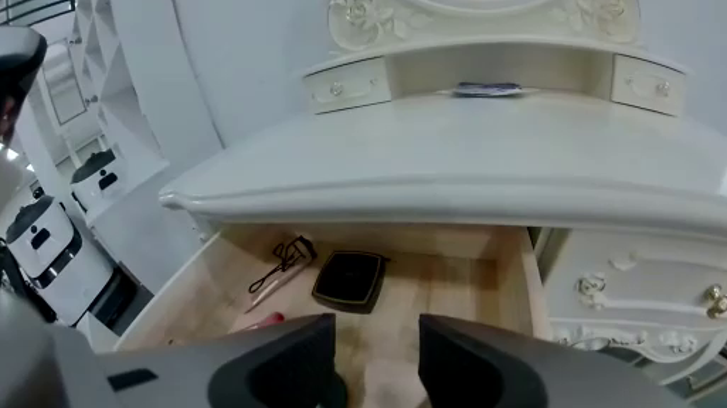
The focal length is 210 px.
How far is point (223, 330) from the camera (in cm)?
20.1
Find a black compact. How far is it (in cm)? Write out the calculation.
Position in the image: (350, 279)
Edges: (340, 311), (357, 250)
Apparent span = √((357 - 340)² + (311 - 250)²) = 63 px
Actual span ≈ 6.8 cm
Depth = focal length × actual span / apparent span = 210 × 6.8 / 63 = 22.7 cm
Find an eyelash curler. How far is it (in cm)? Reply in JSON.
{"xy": [284, 255], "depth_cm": 27.0}
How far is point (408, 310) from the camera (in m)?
0.189
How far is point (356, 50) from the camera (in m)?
0.404
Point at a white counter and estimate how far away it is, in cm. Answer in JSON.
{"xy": [482, 183], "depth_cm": 9.8}
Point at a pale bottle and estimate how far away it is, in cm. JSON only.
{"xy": [390, 398], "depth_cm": 13.0}
